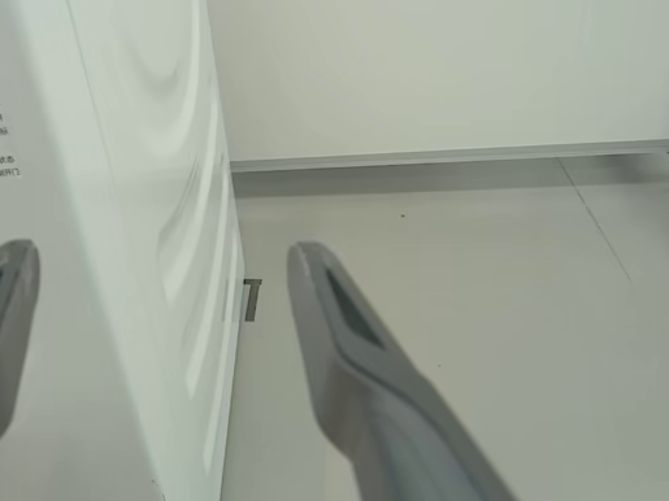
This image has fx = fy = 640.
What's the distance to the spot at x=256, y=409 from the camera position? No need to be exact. Roughly 71 cm from the viewpoint.
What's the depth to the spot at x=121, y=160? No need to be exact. Maybe 34 cm.
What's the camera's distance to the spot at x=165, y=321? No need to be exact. Close to 42 cm.
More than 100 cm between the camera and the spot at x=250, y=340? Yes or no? no
